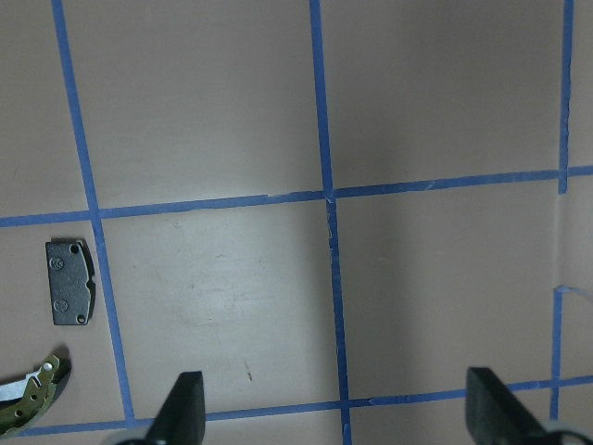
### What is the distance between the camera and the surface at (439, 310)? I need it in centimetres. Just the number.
47.7

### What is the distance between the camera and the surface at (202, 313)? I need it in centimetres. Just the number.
47.0

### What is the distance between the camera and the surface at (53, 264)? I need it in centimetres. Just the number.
44.1

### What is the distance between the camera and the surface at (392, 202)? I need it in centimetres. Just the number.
45.0

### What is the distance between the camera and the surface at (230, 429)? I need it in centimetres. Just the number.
49.9

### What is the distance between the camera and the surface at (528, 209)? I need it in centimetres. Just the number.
45.5

